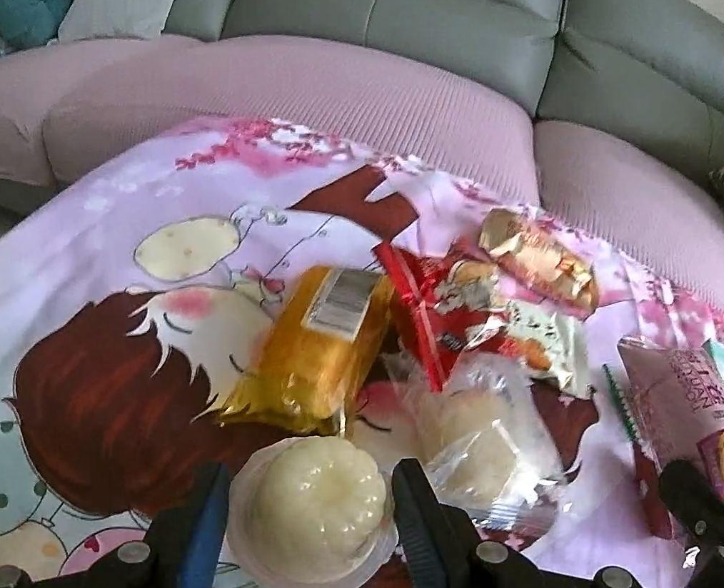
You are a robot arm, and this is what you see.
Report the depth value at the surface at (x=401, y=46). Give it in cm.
86 centimetres
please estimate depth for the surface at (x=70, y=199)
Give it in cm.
29 centimetres
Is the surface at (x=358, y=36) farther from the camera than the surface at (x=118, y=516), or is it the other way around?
The surface at (x=358, y=36)
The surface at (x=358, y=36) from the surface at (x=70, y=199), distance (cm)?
80 centimetres
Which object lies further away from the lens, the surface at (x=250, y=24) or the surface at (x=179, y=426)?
The surface at (x=250, y=24)
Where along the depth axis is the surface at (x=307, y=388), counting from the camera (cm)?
18 centimetres
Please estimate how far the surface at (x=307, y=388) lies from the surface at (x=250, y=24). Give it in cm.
109 centimetres
